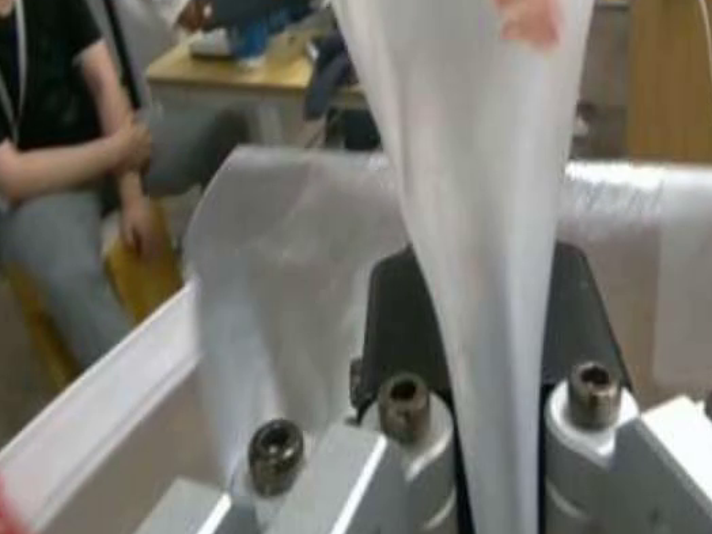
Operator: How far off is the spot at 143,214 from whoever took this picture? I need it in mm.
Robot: roughly 1804 mm
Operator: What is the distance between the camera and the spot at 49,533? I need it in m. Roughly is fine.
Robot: roughly 0.34 m
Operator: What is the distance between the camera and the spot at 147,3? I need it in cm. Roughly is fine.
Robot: roughly 195 cm
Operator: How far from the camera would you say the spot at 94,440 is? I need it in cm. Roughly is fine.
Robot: roughly 36 cm
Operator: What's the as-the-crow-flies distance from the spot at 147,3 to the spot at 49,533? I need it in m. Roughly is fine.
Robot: roughly 1.81 m
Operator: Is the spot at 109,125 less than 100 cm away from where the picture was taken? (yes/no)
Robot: no
